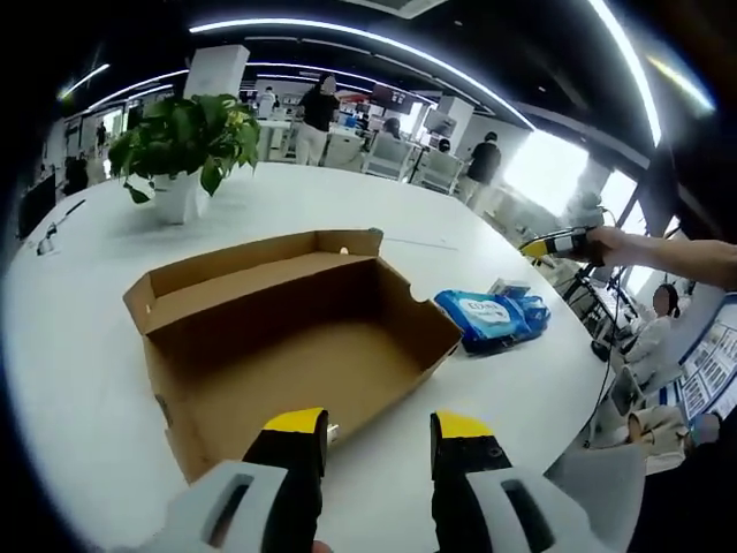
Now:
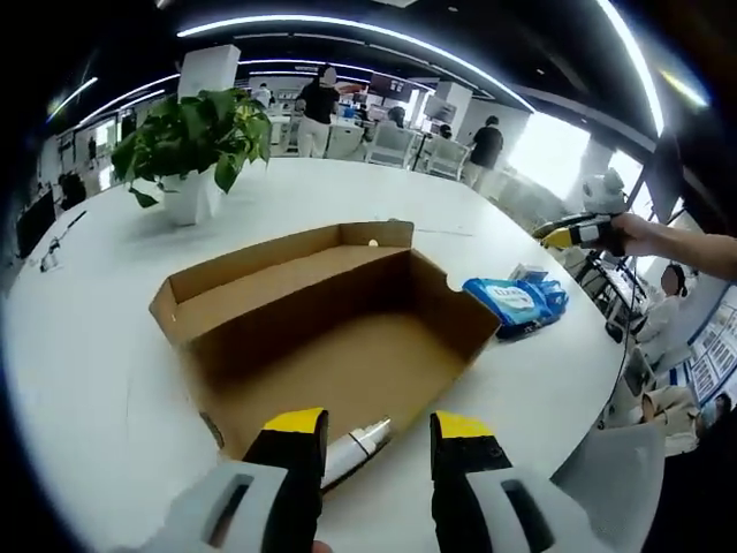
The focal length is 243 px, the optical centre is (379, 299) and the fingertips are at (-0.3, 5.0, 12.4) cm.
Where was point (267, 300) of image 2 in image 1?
[230, 299]
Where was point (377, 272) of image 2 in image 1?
[341, 279]
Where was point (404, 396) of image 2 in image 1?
[359, 403]
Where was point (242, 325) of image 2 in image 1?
[208, 322]
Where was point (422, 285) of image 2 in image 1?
[387, 294]
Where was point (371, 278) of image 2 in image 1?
[335, 285]
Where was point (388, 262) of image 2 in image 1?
[353, 269]
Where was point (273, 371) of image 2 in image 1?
[235, 370]
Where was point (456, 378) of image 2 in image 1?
[414, 389]
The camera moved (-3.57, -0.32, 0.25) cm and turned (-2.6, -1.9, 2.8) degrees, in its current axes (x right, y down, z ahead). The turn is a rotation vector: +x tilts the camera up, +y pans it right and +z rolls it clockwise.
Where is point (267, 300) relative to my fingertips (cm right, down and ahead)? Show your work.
In image 1: (230, 299)
Lens distortion: too large to triangulate
Depth: about 20.2 cm
Right of the camera: about -10.0 cm
Down from the camera: about 0.0 cm
From the fingertips = (right, down, depth) - fingertips = (-10.0, 0.0, 20.2) - (-0.3, 5.0, 12.4) = (-9.7, -5.0, 7.8) cm
Between the fingers? no
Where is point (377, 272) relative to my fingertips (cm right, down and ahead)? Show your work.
In image 1: (341, 279)
Lens distortion: small
Without the rotation = (341, 279) rotated by (2.6, 1.9, -2.8) degrees = (348, 270)
Disparity in x = 348 - 377 = -29 px
Pixels from centre = 348 - 379 = -31 px
Depth = (focal length * move right - pixels from centre * move ahead) / disparity = (243 * (-3.57) - (-31) * 0.25) / (-29) = (-867.51 - (-7.75)) / (-29) = -859.76 / (-29) = 29.6 cm
Right of the camera = (x - centre x) * depth / focal length = (377 - 379) * 29.6 / 243 = -0.2 cm
Down from the camera = (y - centre y) * depth / focal length = (272 - 299) * 29.6 / 243 = -3.3 cm
From the fingertips = (right, down, depth) - fingertips = (-0.2, -3.3, 29.6) - (-0.3, 5.0, 12.4) = (0.1, -8.3, 17.2) cm
Between the fingers? no
